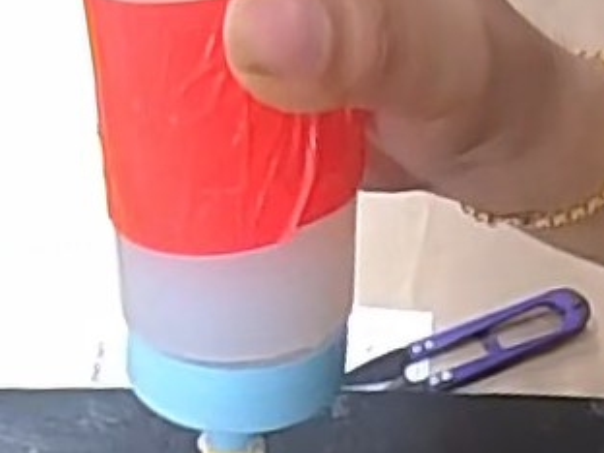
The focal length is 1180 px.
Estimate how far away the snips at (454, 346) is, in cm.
44.2
